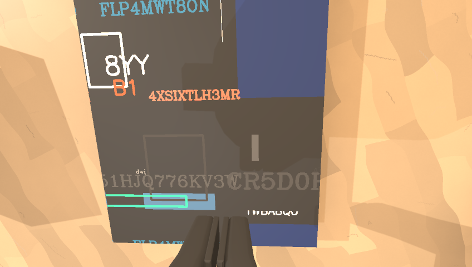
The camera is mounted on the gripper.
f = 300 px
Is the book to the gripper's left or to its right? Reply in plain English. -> Relative to the end effector, the book falls on the left.
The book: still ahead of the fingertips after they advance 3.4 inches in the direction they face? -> no
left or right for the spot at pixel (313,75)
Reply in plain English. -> Horizontally, the spot at pixel (313,75) is offset from the gripper to the right.
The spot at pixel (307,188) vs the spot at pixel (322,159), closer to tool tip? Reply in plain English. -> Of the spot at pixel (307,188) and the spot at pixel (322,159), the manipulator's fingertips sit nearer to the spot at pixel (307,188).
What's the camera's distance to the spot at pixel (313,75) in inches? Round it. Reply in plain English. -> Relative to the camera, the spot at pixel (313,75) sits at a depth of 6 inches.
